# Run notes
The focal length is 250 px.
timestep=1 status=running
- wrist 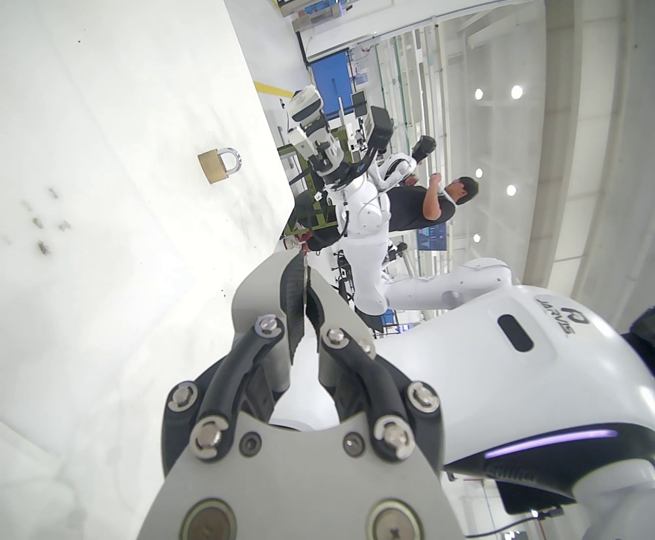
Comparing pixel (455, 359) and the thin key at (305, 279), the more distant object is pixel (455, 359).
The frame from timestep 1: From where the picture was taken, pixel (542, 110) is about 3616 millimetres away.
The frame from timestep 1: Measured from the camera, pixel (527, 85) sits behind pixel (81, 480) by 3470 millimetres.
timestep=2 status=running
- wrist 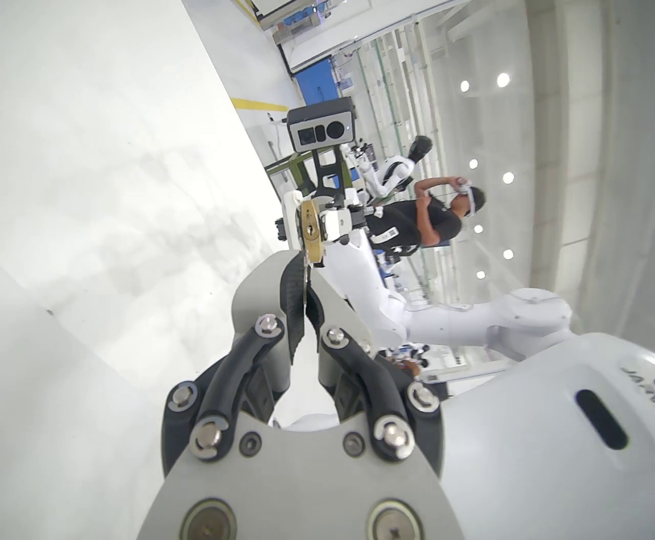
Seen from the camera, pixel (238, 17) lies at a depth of 2927 millimetres.
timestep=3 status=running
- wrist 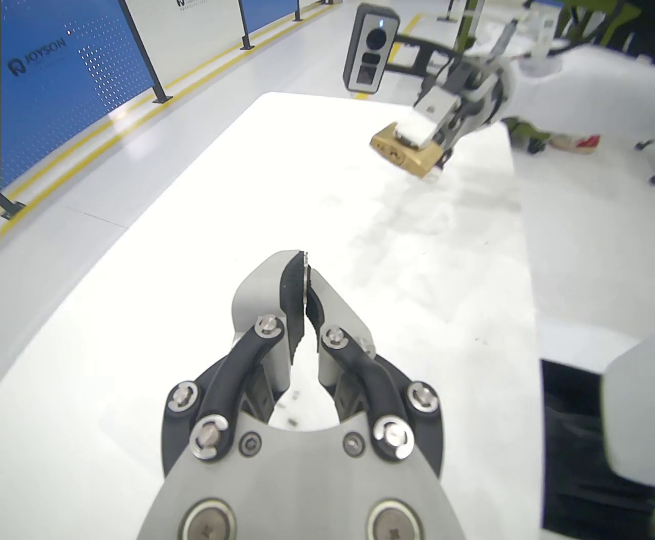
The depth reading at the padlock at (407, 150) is 162 millimetres.
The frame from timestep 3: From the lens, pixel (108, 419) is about 239 millimetres away.
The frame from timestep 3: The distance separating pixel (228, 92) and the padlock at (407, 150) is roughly 2535 millimetres.
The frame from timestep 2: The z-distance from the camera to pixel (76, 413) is 152 millimetres.
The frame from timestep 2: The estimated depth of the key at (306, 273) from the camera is 127 millimetres.
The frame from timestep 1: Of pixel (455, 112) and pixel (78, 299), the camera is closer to pixel (78, 299).
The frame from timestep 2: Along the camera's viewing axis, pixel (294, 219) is 188 millimetres out.
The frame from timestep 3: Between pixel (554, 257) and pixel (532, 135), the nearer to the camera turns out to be pixel (554, 257).
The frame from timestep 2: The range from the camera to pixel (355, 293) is 448 millimetres.
